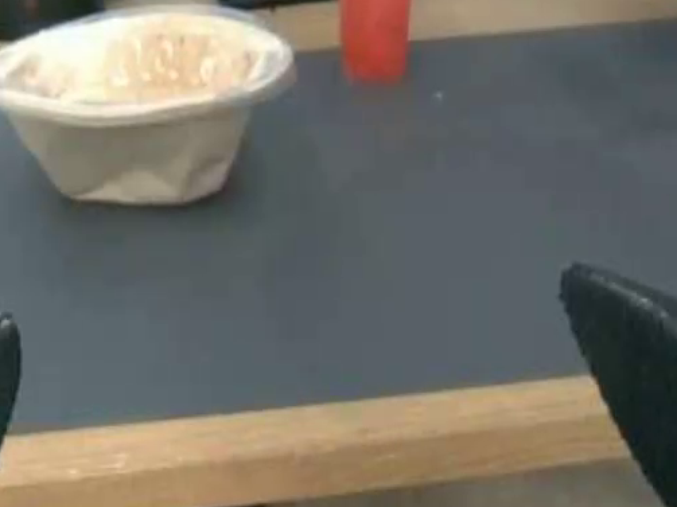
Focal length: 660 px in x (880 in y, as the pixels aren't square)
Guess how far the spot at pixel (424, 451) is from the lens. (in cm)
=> 28.5 cm
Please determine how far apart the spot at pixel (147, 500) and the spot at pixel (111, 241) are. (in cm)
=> 15.8 cm
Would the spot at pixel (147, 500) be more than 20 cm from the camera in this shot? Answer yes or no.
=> yes
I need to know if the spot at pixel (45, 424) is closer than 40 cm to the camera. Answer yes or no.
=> yes
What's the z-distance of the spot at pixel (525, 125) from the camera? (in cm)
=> 51.6 cm
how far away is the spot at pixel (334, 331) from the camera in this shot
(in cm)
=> 33.2 cm
